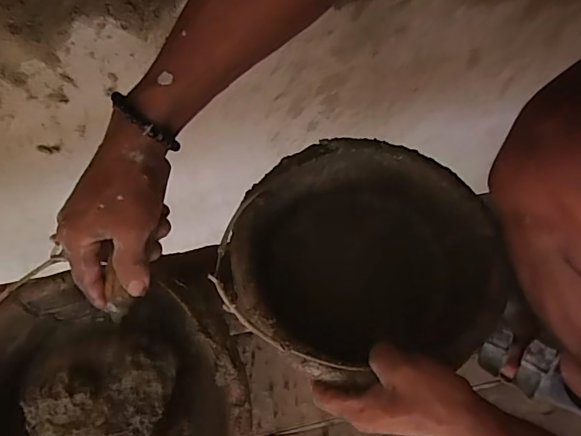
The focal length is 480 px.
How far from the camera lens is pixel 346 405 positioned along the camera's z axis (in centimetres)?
37.8

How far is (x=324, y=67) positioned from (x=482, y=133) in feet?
1.883

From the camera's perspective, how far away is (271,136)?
1.081 metres

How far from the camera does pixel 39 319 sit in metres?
0.446

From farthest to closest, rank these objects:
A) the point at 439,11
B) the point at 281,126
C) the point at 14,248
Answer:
the point at 14,248 → the point at 281,126 → the point at 439,11

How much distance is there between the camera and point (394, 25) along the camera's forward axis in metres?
0.816

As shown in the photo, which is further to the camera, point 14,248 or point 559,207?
point 14,248

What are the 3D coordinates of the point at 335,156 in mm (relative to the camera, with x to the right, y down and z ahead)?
(48, -64, 501)

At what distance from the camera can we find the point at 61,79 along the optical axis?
0.731 metres

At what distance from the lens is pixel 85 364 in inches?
14.73

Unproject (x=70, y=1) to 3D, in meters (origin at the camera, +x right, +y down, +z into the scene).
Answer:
(-0.284, -0.280, 0.615)

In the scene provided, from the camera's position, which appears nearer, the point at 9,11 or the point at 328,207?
the point at 328,207

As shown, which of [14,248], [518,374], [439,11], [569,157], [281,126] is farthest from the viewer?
[14,248]

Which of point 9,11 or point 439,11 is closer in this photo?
point 9,11

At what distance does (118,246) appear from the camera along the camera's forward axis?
1.134 feet

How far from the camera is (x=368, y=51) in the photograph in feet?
2.814

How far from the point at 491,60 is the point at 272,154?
51.6 cm

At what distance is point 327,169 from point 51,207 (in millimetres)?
817

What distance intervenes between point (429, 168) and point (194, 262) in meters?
0.299

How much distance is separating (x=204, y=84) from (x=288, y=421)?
383 mm

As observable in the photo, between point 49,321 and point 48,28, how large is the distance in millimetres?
416

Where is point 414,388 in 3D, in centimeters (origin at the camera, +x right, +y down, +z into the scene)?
(9.2, 12.8, 35.7)

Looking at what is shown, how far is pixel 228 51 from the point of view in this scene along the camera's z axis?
330 mm
